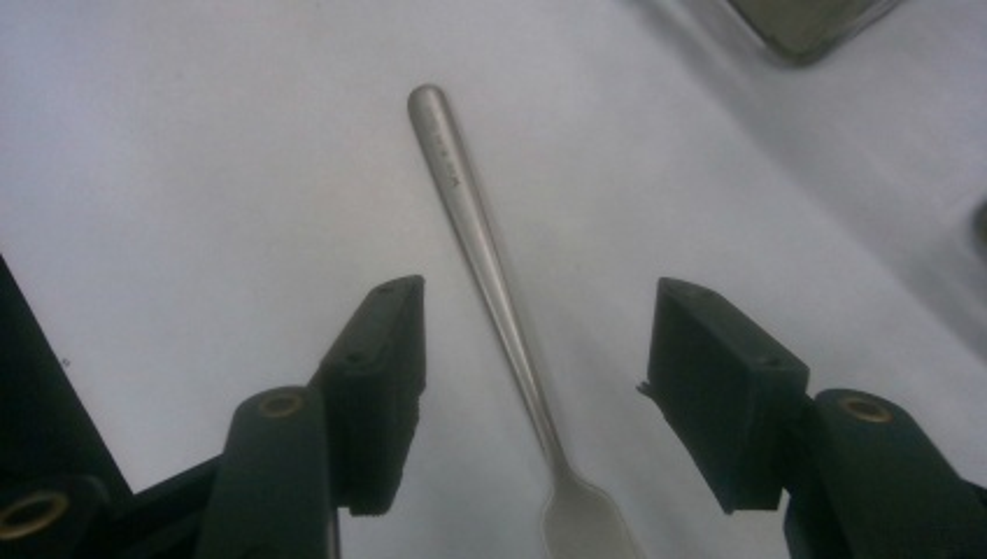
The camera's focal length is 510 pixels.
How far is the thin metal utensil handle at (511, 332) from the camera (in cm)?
16.2
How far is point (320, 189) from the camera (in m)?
0.169
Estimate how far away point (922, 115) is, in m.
0.148
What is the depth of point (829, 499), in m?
0.055
